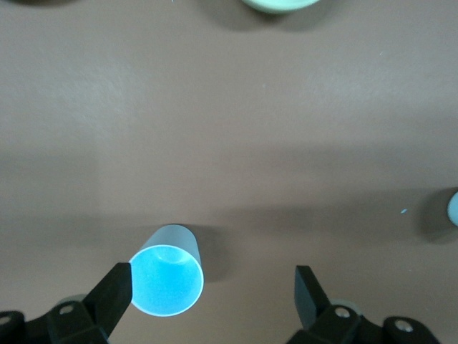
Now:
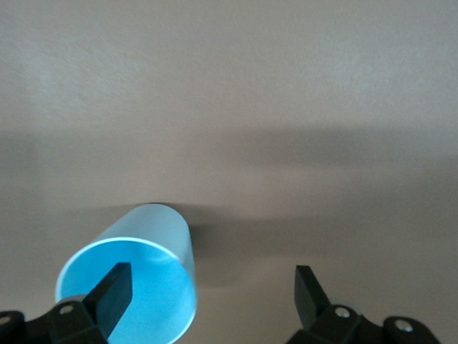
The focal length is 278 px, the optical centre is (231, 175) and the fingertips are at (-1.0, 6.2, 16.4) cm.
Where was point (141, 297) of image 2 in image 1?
[163, 288]
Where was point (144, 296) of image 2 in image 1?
[166, 287]
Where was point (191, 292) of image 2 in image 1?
[200, 280]
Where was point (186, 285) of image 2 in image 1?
[196, 276]
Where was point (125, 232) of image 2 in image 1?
[159, 241]
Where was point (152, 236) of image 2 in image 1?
[177, 242]
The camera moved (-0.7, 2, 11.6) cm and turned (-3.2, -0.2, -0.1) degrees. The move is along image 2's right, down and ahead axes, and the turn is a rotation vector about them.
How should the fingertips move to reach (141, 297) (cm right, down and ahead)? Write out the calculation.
Same point in image 1: (163, 288)
Lens distortion: small
With the camera's turn undone = (163, 288) rotated by (3.2, 0.2, 0.1) degrees = (165, 270)
Shift in y = 270 - 297 = -27 px
Pixels from centre = 270 - 175 = 95 px
Depth = (focal length * move down - pixels from centre * move ahead) / shift = (278 * 2 - 95 * 11.6) / (-27) = (556 - 1102) / (-27) = -546 / (-27) = 20.2 cm
Right of the camera = (x - centre x) * depth / focal length = (141 - 231) * 20.2 / 278 = -6.5 cm
Down from the camera = (y - centre y) * depth / focal length = (297 - 175) * 20.2 / 278 = 8.9 cm
Offset = (right, down, depth) - fingertips = (-6.5, 8.9, 20.2) - (-1.0, 6.2, 16.4) = (-5.5, 2.7, 3.8) cm
Between the fingers? no
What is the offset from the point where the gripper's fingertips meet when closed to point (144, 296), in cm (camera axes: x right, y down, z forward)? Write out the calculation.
Same point in image 1: (166, 287)
Lens distortion: small
With the camera's turn undone = (166, 287) rotated by (3.2, 0.2, 0.1) degrees = (168, 269)
Shift in y = 269 - 296 = -27 px
Pixels from centre = 269 - 175 = 94 px
Depth = (focal length * move down - pixels from centre * move ahead) / shift = (278 * 2 - 94 * 11.6) / (-27) = (556 - 1090.4) / (-27) = -534.4 / (-27) = 19.8 cm
Right of the camera = (x - centre x) * depth / focal length = (144 - 231) * 19.8 / 278 = -6.2 cm
Down from the camera = (y - centre y) * depth / focal length = (296 - 175) * 19.8 / 278 = 8.6 cm
Offset = (right, down, depth) - fingertips = (-6.2, 8.6, 19.8) - (-1.0, 6.2, 16.4) = (-5.2, 2.4, 3.4) cm
Between the fingers? no
